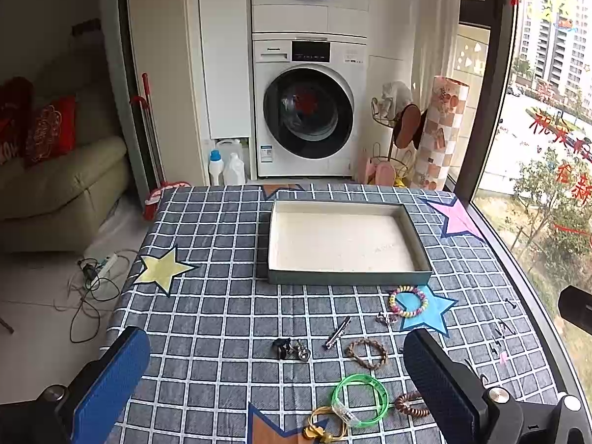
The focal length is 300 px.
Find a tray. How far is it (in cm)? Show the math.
Location: (319, 242)
Edge pixels: (269, 241), (422, 245)
Size in pixels = sqrt((422 - 269)^2 + (245 - 241)^2) = 153 px
True size ≈ 30.5 cm
Distance from the camera = focal length * true size / size in pixels = 300 * 30.5 / 153 = 59.8 cm
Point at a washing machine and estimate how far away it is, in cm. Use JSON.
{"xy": [310, 82], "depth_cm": 135.0}
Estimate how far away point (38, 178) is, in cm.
103.5
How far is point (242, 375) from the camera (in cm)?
39.0
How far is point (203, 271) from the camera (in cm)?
54.1
